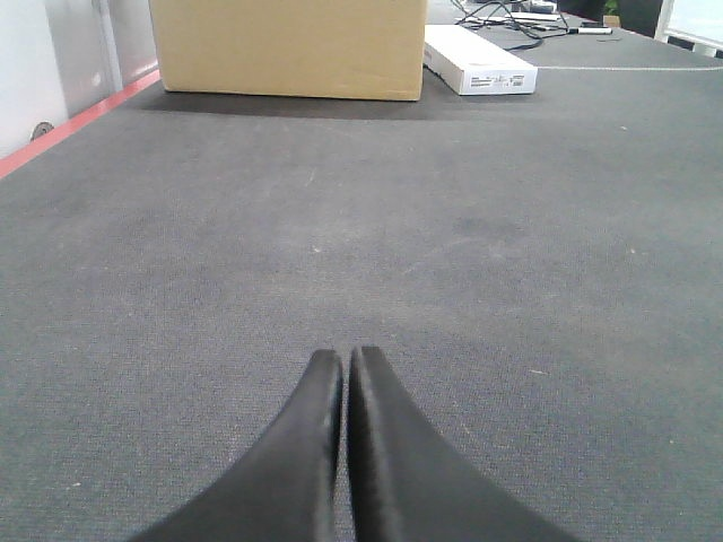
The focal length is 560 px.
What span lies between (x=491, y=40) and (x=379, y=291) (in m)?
1.38

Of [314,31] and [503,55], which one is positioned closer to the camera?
[314,31]

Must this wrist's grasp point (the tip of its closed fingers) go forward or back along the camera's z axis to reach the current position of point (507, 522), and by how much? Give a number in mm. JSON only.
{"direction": "back", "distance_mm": 59}

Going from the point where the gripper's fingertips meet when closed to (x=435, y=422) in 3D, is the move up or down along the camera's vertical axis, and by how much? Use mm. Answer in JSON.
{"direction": "down", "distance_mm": 70}

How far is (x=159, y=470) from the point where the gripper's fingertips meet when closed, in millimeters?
210

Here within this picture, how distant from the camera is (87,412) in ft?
1.05

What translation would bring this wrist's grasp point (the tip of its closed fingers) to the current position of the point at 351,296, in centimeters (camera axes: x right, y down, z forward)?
(0.1, 0.8, 30.9)

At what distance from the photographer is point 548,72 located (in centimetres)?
119.7

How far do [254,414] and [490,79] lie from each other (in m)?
0.85

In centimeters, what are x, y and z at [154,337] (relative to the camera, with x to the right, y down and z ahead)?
(-13.3, 6.2, 38.3)

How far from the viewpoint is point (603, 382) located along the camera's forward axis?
0.35 metres

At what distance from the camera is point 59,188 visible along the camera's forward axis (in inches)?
24.06

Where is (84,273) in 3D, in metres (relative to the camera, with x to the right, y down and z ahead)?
(-0.214, 0.022, 0.454)

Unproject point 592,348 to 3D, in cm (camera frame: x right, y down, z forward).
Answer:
(16.2, 6.8, 37.7)

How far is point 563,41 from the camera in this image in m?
1.59

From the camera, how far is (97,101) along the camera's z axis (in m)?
1.01

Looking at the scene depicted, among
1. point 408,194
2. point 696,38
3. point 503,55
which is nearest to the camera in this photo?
point 408,194

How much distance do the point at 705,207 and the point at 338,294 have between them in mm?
416

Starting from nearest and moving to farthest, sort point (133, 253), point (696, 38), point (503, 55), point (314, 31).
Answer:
point (133, 253), point (314, 31), point (503, 55), point (696, 38)

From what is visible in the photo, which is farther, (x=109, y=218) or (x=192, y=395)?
(x=109, y=218)

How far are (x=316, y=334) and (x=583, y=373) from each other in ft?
0.57

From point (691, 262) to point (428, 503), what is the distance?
19.87 inches

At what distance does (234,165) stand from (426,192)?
0.24 m

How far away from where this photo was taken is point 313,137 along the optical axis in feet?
2.58

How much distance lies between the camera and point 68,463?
291mm

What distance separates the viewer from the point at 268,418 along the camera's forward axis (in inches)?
12.56

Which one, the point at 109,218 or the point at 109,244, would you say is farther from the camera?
the point at 109,218
